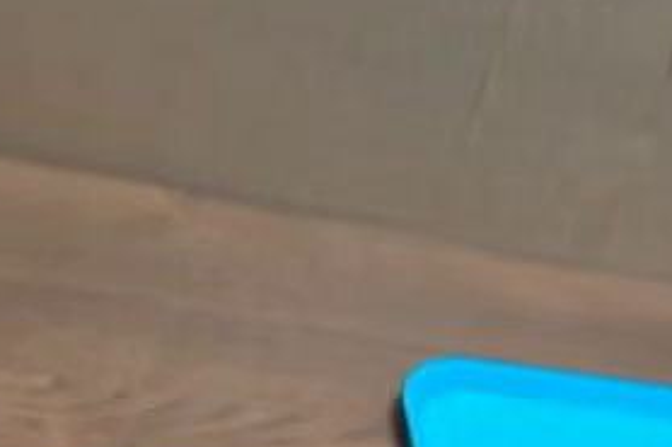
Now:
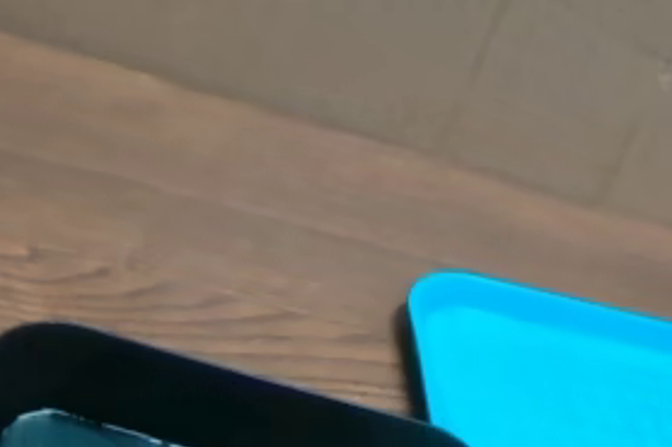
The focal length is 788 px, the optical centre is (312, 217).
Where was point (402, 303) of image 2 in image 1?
[398, 395]
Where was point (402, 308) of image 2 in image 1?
[398, 400]
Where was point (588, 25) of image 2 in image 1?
[559, 105]
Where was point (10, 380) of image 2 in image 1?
out of view
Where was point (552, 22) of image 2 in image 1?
[524, 106]
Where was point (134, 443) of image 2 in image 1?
out of view
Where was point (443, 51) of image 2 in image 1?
[425, 141]
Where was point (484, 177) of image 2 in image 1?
[476, 252]
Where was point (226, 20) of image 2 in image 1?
[221, 131]
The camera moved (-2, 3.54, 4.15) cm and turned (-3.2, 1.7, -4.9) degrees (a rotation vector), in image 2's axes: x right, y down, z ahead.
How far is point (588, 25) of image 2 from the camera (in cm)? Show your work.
Same point in image 1: (559, 105)
Lens distortion: small
With the camera's turn undone = (559, 105) rotated by (3.2, -1.7, 4.9) degrees = (546, 82)
Parallax in y = 82 - 25 = 57 px
Pixels from centre = 82 - 217 = -135 px
Depth = (focal length * move down - pixels from centre * move ahead) / parallax = (788 * 3.54 - (-135) * 4.15) / 57 = (2789.52 - (-560.25)) / 57 = 3349.77 / 57 = 58.8 cm
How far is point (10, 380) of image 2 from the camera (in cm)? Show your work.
Same point in image 1: out of view, so can't triangulate
Depth ~ 28.2 cm
